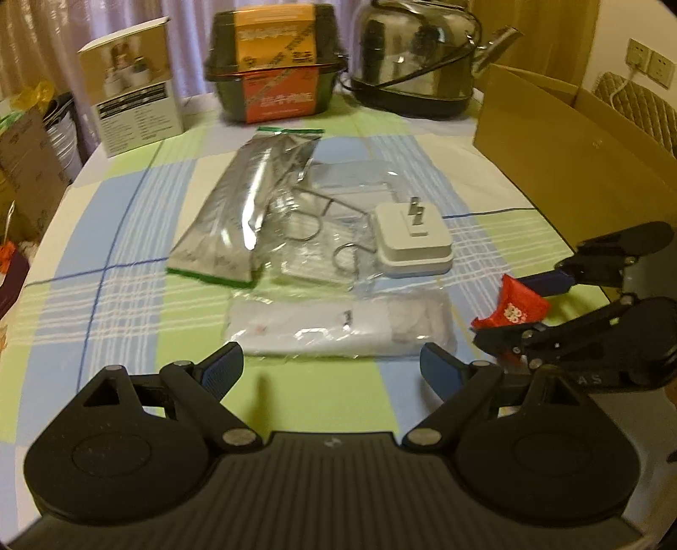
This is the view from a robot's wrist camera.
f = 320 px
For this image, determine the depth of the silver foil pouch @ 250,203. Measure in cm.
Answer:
24 centimetres
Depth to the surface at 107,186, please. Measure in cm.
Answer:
33 centimetres
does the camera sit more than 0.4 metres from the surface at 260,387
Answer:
no
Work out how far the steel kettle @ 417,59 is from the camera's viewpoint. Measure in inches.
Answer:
15 inches
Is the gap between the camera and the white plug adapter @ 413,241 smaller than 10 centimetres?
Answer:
no
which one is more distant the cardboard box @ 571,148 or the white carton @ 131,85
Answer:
the white carton
